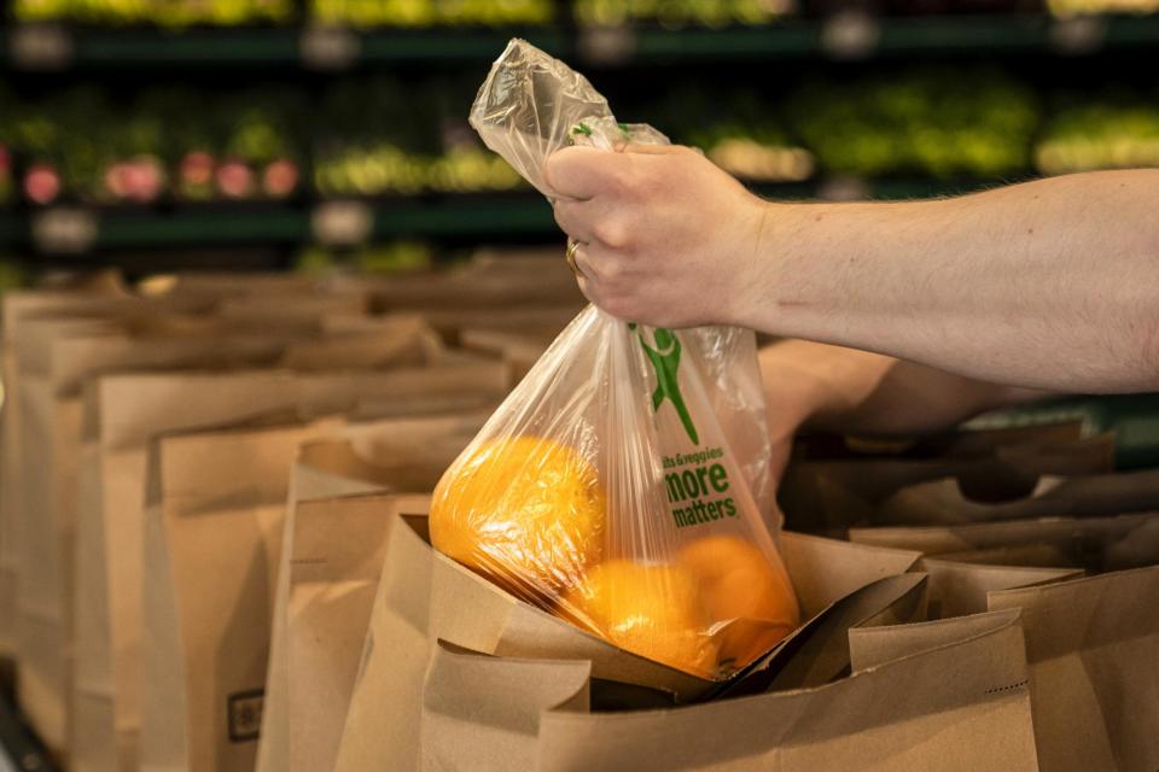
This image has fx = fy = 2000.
Question: What depth would a depth sensor at the camera report for the pile of oranges located at (597, 592)? (in cm)
Answer: roughly 102.9 cm

Question: What depth would a depth sensor at the camera report for the brown paper grocery bag located at (57, 484)? (in cm)
Answer: roughly 143.5 cm

Question: What depth would a depth sensor at the camera report for the surface at (630, 372)? (in cm)
Answer: roughly 110.8 cm

Question: What depth would a depth sensor at the camera report for the wrinkled plastic film located at (618, 446)? (in cm)
Answer: roughly 109.0 cm

Question: What depth would a depth sensor at the camera report for the orange located at (522, 515)? (in cm)
Answer: roughly 103.8 cm

Question: What depth would a depth sensor at the camera report for the surface at (180, 641)? (in cm)
Answer: roughly 121.4 cm

Question: Check: the surface at (242, 530) nearer than 300 cm to camera? Write 1 for yes and 0 for no.
Answer: 1

